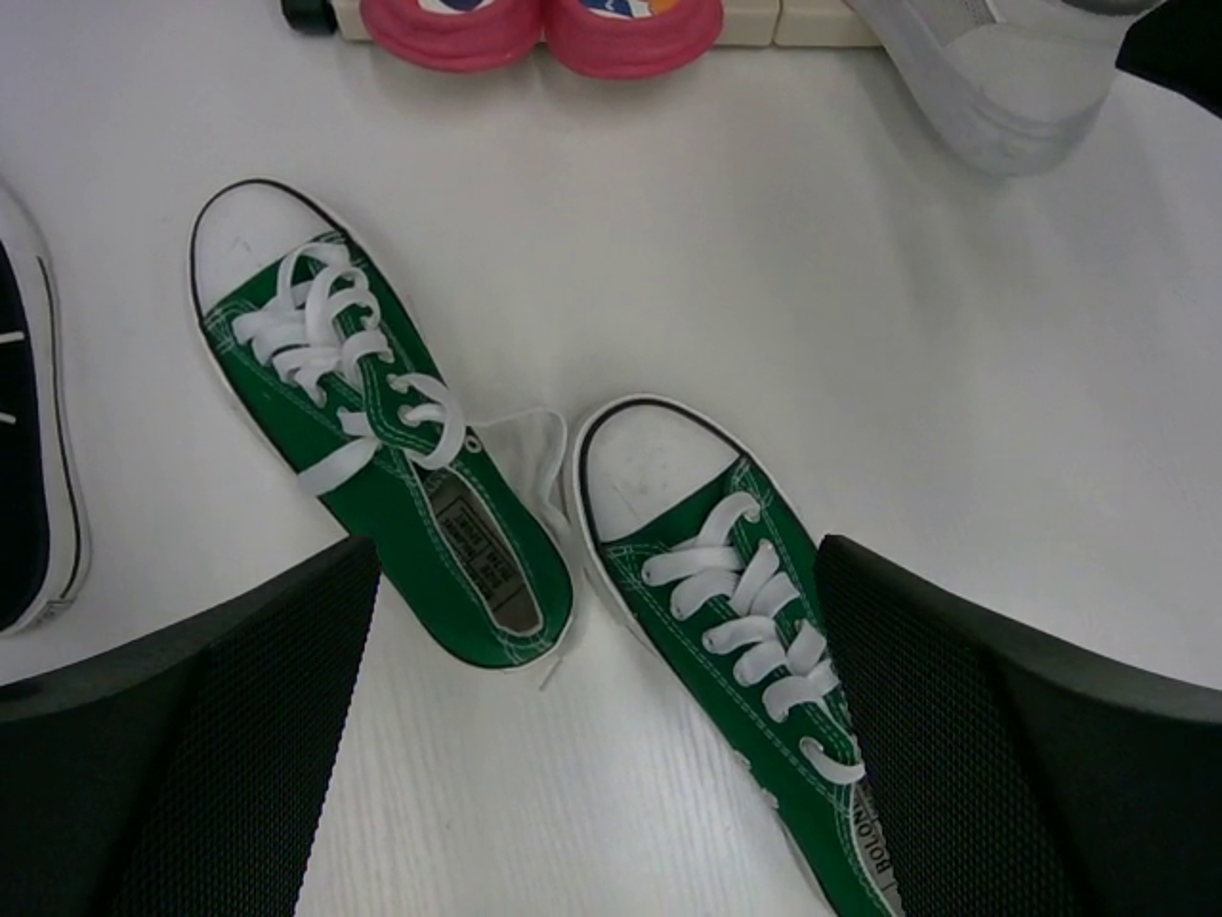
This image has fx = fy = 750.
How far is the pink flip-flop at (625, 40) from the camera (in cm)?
35.3
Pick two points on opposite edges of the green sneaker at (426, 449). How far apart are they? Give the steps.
True size ≈ 24.5 cm
Edge pixels: (211, 201), (570, 615)
Size in the image = sqrt((570 - 211)^2 + (615 - 201)^2) = 548 px
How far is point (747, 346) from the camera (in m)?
0.37
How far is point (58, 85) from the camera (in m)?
0.39
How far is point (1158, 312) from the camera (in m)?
0.38
